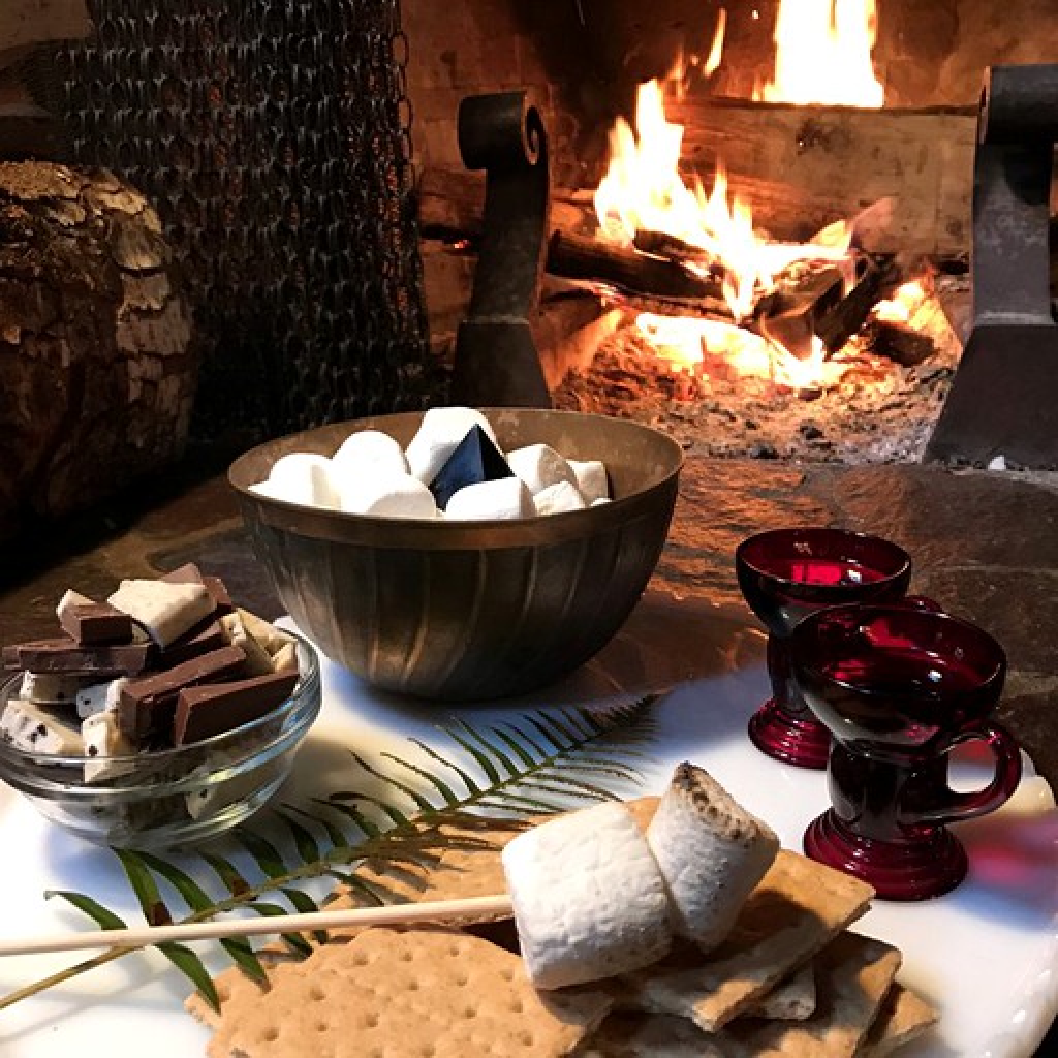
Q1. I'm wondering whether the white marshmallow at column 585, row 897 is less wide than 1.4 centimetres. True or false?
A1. false

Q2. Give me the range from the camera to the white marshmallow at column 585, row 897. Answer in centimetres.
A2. around 41.5 centimetres

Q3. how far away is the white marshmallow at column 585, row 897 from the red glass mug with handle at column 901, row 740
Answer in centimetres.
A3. around 9.3 centimetres

